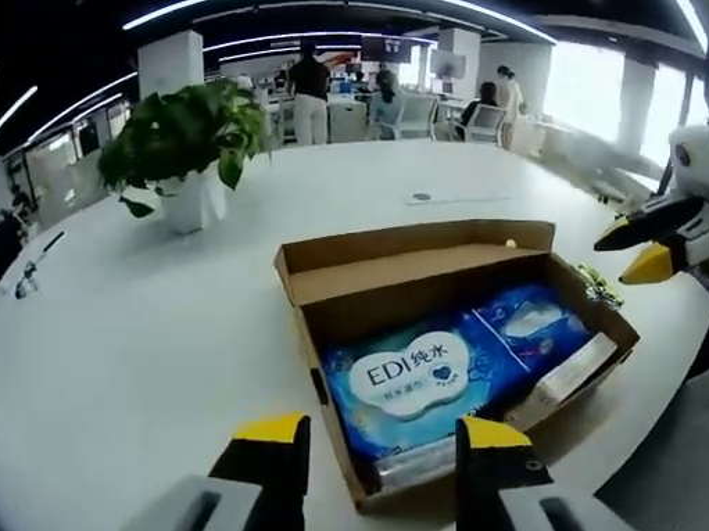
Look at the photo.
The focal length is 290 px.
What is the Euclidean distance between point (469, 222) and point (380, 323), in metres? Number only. 0.255
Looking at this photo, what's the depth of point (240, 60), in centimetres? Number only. 479.7
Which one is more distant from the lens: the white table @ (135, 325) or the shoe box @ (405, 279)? white table
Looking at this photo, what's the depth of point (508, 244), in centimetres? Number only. 36.5
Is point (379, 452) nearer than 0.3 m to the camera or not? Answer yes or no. yes
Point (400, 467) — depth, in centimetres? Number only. 16.1
